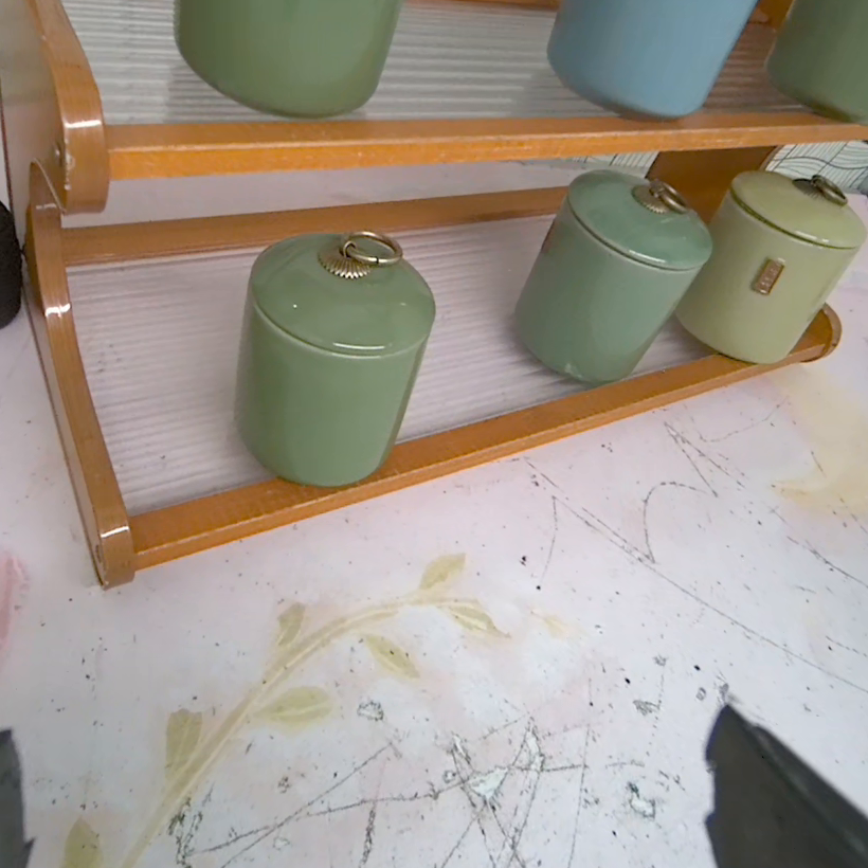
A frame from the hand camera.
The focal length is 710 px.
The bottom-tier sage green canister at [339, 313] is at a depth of 26.3 centimeters.
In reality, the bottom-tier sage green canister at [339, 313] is 6.9 centimeters wide.
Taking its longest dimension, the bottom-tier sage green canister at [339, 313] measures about 9.7 centimeters.
